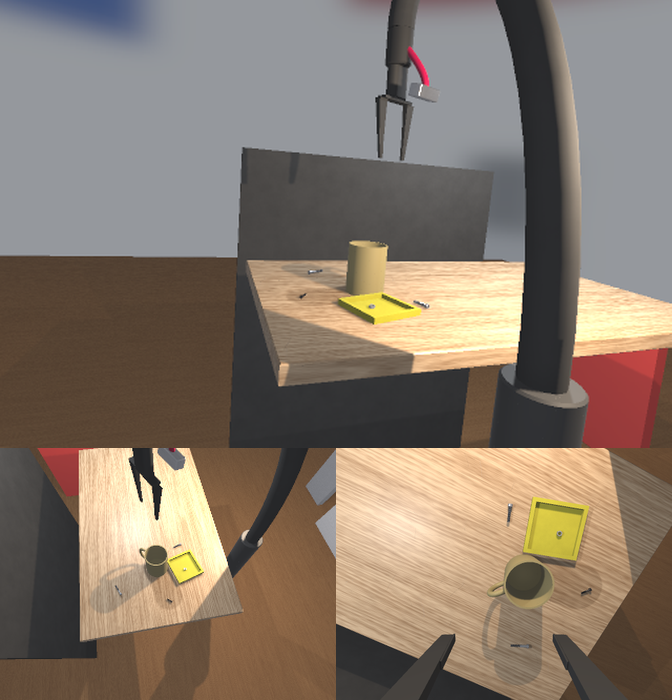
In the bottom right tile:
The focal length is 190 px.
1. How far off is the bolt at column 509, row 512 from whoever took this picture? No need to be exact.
37 cm
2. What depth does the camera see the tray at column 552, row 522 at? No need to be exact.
38 cm
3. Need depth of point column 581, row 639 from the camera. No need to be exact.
43 cm
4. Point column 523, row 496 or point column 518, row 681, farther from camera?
point column 518, row 681
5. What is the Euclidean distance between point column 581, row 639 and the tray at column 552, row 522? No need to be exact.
27 cm
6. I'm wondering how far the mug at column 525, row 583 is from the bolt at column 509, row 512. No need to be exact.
15 cm
